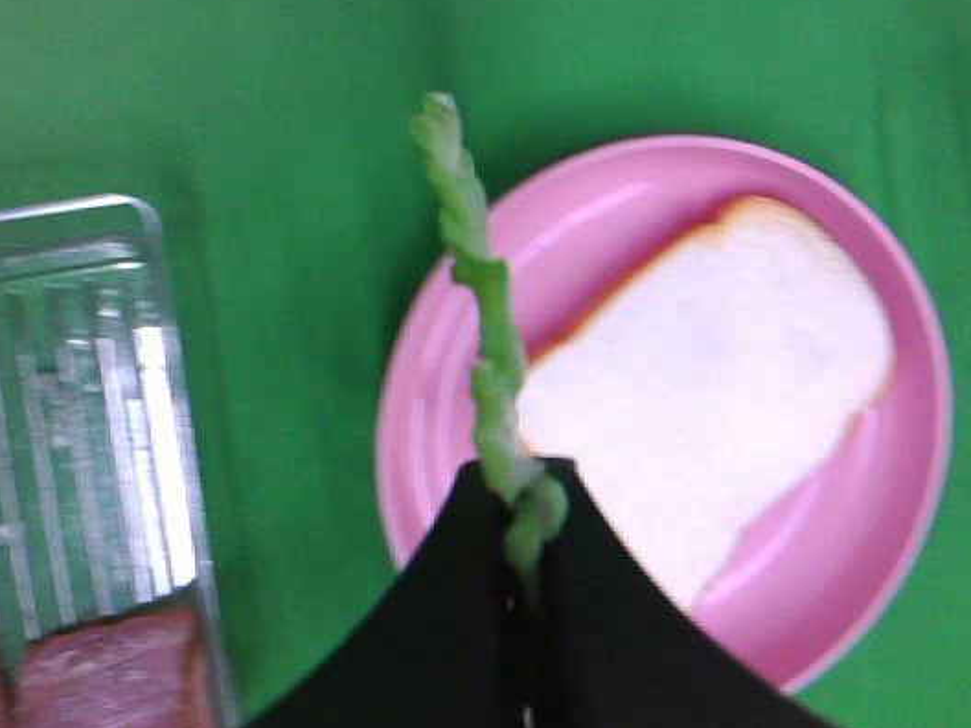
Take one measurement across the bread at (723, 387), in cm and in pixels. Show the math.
True size ≈ 9.7 cm
Opposite edges: (624, 281), (804, 475)
Apparent size = √((804 − 624)² + (475 − 281)²) = 265 px
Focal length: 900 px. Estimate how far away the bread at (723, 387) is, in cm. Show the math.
Depth = focal length × true size ÷ apparent size = 900 × 9.7 ÷ 265 = 32.9 cm
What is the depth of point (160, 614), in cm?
29.8
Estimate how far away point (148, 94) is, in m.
0.30
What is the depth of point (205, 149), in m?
0.30
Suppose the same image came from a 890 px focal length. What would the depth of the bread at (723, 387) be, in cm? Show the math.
Depth = focal length × true size ÷ apparent size = 890 × 9.7 ÷ 265 = 32.6 cm
